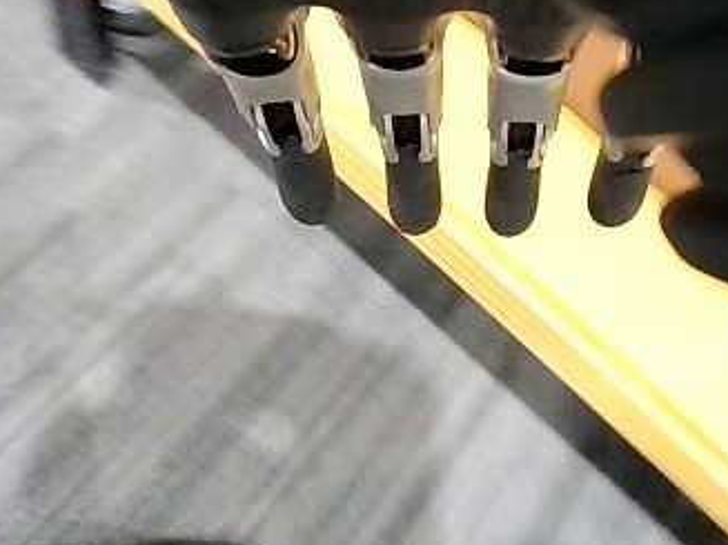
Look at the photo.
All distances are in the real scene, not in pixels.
### From pixel (682, 521), how far is pixel (435, 94)? Tell me briefly.
Roughly 65.8 cm.

### How much distance lies between pixel (359, 259) and pixel (101, 361), point to point? Tell me briefly.
23.5 cm or so.

### In terms of distance from the camera, by what margin does pixel (101, 361) exceed pixel (446, 10)? Tell me briefly.
Estimated 46.7 cm.

### I want to know how far pixel (172, 279) is from the camera. Tell me briefly.
Roughly 59.6 cm.

### For the log: distance between pixel (341, 397) and pixel (446, 10)? Answer in a sentence.
It's about 52.7 cm.

### depth of pixel (341, 397)
Tell me briefly.
Estimated at 59.9 cm.

